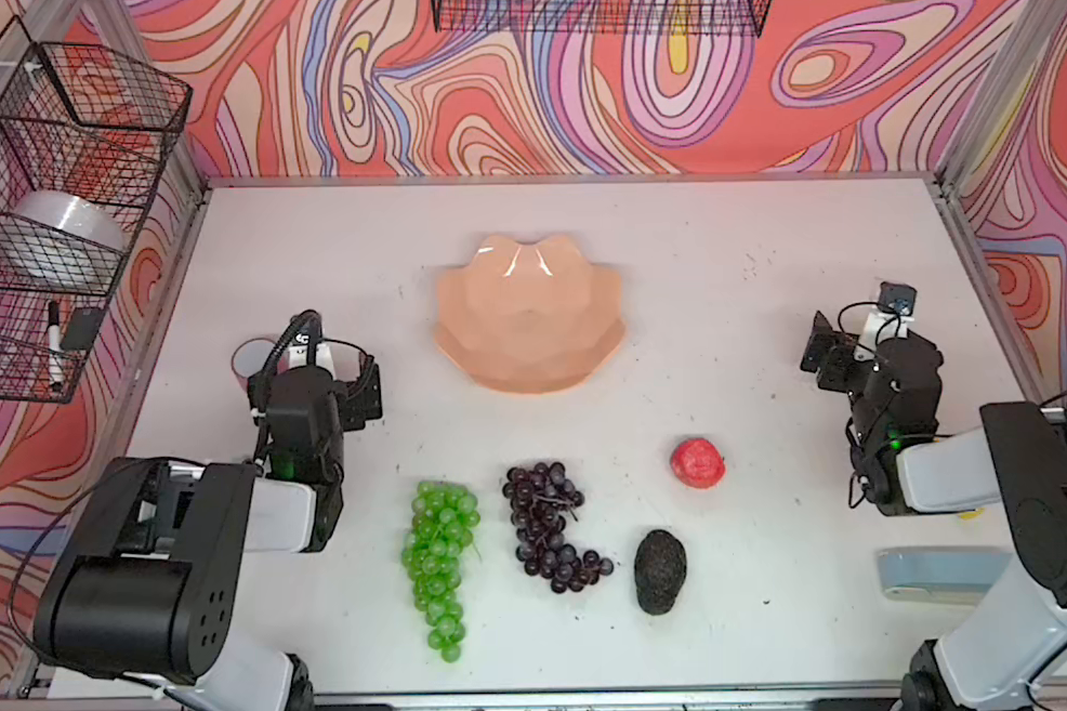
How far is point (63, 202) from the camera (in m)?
0.754
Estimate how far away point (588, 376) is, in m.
0.971
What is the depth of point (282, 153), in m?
1.232
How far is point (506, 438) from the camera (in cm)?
98.8
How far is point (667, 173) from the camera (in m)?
1.270
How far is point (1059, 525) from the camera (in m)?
0.487
